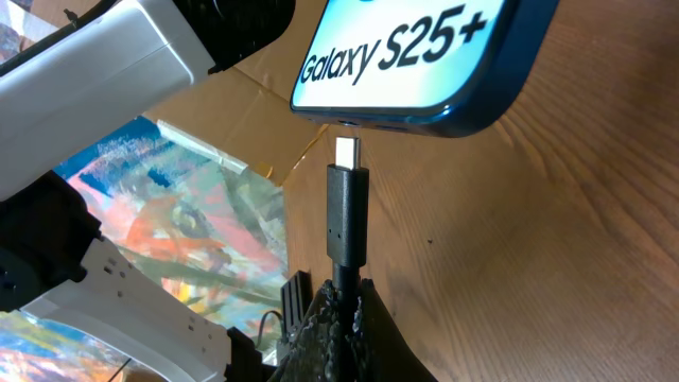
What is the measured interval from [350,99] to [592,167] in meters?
0.334

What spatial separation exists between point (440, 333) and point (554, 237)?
150 mm

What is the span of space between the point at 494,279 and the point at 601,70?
0.792ft

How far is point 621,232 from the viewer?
27.6cm

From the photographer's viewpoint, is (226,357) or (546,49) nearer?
(226,357)

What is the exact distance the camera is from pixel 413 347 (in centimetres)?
38.5

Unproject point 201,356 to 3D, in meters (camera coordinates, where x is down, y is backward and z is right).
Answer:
(0.168, -0.344, -0.136)

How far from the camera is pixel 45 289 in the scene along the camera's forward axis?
0.246 metres

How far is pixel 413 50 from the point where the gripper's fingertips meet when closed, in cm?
7.0

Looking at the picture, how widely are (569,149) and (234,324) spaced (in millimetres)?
1280

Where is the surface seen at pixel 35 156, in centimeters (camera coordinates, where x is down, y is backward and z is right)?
(-2.0, -20.8, -18.4)

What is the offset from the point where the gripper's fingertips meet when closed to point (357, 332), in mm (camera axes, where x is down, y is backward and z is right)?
(-5, 22, 5)

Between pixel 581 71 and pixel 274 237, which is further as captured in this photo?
pixel 274 237

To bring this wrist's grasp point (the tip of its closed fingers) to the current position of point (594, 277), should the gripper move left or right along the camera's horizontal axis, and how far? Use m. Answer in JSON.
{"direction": "right", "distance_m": 0.210}

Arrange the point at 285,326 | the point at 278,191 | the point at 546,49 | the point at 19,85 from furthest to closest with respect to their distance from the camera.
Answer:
the point at 278,191
the point at 285,326
the point at 546,49
the point at 19,85

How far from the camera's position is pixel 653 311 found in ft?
0.792

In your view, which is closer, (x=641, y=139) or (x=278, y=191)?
(x=641, y=139)

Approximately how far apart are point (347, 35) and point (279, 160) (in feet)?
2.688

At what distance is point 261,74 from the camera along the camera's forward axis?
0.752m

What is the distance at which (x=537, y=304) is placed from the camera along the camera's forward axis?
0.302 meters

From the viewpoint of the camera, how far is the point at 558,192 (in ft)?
1.086

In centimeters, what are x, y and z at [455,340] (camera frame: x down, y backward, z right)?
(15.3, -34.8, 12.1)

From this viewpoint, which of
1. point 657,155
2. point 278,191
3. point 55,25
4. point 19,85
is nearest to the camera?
point 19,85

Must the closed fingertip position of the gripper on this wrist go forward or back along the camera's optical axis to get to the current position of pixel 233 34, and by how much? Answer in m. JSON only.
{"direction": "forward", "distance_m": 0.100}

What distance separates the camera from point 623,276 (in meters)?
0.263

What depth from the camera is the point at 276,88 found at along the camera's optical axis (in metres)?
0.776

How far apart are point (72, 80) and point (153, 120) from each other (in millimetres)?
652
